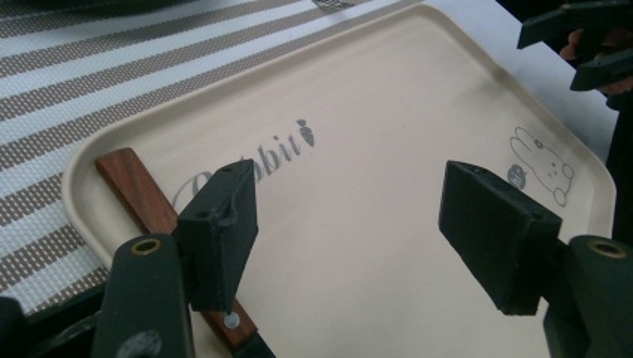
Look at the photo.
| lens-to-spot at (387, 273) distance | 178 millimetres |
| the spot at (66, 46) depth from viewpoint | 170 millimetres |
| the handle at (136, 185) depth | 138 millimetres |
